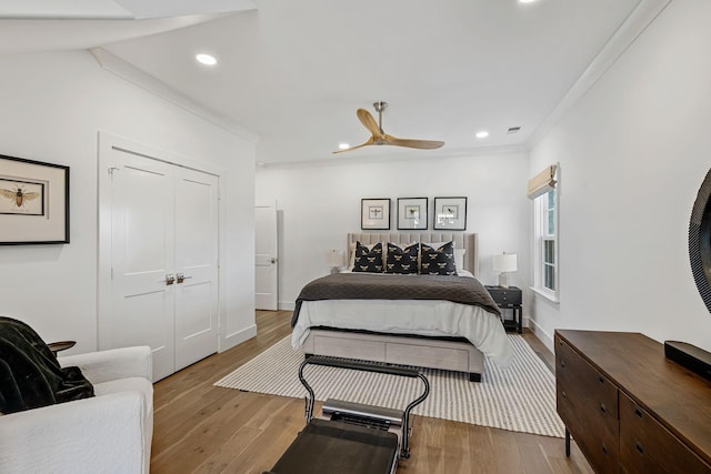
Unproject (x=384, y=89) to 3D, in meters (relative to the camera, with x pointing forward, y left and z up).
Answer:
(2.92, -0.27, 1.36)

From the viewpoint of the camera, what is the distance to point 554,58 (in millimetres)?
2430

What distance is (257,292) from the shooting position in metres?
5.92

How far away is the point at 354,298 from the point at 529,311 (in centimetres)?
303

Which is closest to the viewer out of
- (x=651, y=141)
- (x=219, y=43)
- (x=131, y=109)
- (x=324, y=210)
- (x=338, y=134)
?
(x=651, y=141)

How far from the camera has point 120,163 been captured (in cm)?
263

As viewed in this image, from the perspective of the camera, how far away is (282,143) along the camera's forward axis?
470 centimetres

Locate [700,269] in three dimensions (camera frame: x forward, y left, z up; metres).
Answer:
(1.43, -1.56, -0.15)

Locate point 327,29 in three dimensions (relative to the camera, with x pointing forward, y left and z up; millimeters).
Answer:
(2094, 187, 1370)

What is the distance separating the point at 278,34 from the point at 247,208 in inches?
96.3

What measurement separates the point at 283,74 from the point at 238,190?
70.6 inches

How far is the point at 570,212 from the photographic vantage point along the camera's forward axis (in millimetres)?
3102

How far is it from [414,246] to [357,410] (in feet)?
9.46

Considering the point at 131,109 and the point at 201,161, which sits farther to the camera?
the point at 201,161

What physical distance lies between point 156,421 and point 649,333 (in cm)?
332

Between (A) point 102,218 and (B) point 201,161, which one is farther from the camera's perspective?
(B) point 201,161

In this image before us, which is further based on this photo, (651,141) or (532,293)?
(532,293)

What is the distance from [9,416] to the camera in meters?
1.23

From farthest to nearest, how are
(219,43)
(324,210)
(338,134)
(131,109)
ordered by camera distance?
(324,210), (338,134), (131,109), (219,43)

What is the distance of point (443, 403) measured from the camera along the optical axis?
2551 millimetres

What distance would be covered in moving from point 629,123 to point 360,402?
110 inches

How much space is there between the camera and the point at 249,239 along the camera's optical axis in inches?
168

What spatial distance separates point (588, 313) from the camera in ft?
8.82
